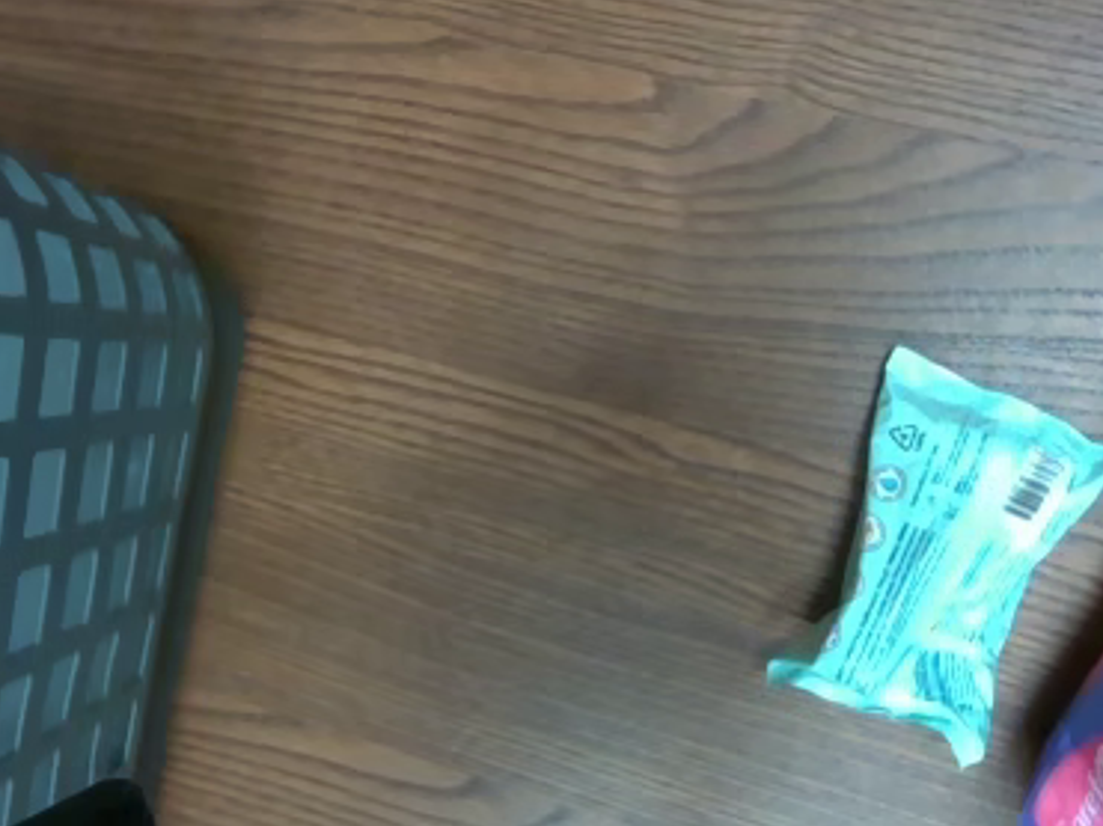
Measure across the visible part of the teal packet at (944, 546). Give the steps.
Real span: about 12.0 cm
Endpoints: (870, 710), (1011, 399)
Apparent span = sqrt((1011 - 870)^2 + (710 - 399)^2) = 341 px
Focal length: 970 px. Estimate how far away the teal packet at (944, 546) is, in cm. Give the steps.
Distance from the camera = focal length * real span / apparent span = 970 * 12.0 / 341 = 34.1 cm
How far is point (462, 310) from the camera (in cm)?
37.9
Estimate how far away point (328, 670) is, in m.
0.41
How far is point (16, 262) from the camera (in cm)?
25.4
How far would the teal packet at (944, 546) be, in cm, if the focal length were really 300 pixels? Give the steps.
Distance from the camera = focal length * real span / apparent span = 300 * 12.0 / 341 = 10.6 cm
